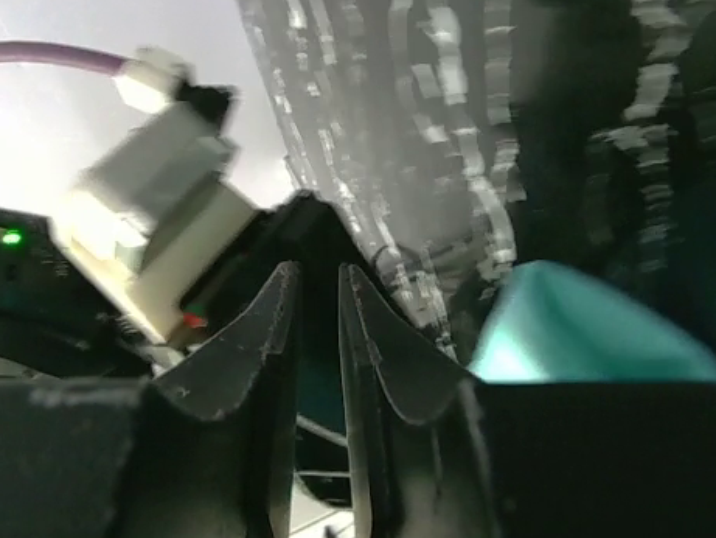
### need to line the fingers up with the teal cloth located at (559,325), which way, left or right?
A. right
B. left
A. right

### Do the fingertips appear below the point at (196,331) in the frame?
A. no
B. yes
A. no

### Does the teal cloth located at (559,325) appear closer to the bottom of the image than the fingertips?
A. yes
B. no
A. yes

